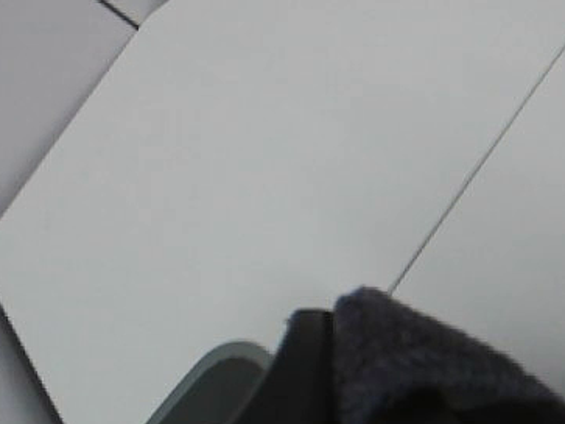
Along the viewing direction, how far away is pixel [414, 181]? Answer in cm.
That's 69.8cm.
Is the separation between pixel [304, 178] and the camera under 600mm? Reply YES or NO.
NO
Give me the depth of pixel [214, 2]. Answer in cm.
101.7cm or so.
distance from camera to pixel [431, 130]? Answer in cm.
70.7cm or so.
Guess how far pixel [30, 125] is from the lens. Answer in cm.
It's about 102.1cm away.
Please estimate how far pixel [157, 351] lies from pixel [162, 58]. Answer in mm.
Approximately 412mm.
